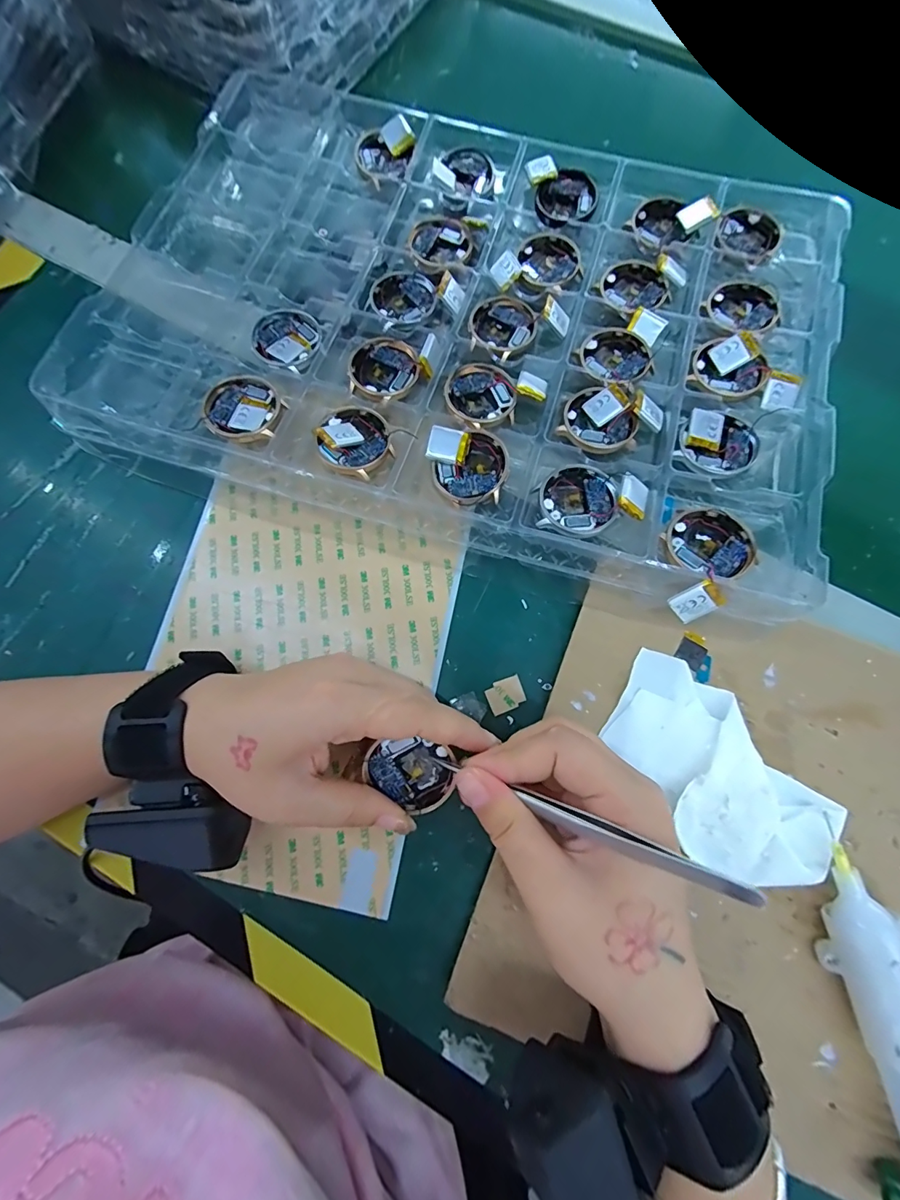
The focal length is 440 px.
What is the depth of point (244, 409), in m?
0.261
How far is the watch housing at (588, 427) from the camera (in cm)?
26.9
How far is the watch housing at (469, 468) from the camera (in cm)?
25.4
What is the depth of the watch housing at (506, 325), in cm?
29.3
